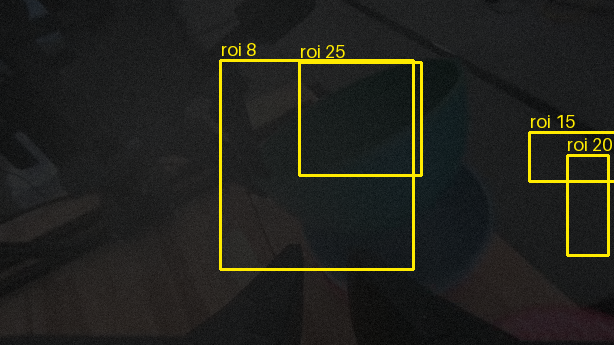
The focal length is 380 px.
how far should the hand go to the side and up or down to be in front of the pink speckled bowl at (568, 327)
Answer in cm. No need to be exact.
Move the gripper 14 cm right and 9 cm down.
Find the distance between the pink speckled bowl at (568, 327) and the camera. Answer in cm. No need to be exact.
Its depth is about 21 cm.
